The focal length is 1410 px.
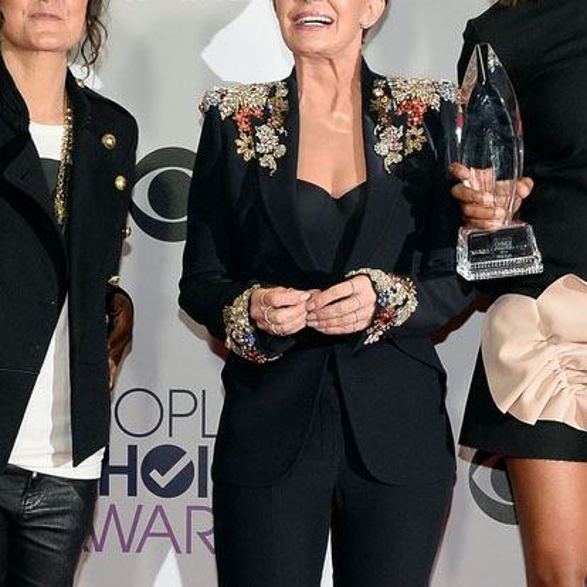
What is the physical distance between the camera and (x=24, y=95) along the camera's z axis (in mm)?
2586

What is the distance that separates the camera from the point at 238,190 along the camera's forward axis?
2.73 meters

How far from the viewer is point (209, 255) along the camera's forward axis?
108 inches

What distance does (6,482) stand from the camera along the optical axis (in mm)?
2459

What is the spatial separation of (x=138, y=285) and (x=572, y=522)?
1154 mm

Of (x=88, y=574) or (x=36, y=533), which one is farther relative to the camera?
(x=88, y=574)

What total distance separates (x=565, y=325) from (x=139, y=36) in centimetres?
124

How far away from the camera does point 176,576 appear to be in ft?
10.7

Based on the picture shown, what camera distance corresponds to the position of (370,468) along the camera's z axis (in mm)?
2617

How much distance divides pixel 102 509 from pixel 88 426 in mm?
825

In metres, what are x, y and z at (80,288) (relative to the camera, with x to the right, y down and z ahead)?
(-0.38, -0.01, 2.54)

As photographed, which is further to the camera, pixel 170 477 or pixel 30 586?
pixel 170 477

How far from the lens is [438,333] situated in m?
3.20

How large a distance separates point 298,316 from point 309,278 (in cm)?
15

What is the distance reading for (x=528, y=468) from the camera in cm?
270

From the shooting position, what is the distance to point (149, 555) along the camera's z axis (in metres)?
3.27

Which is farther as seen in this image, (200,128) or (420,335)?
(200,128)

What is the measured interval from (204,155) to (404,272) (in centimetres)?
45

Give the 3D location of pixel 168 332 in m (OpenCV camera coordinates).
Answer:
(-0.29, 0.09, 3.28)

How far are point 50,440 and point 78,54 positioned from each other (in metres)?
1.04

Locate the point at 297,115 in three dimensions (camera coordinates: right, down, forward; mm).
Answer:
(5, -339, 2748)
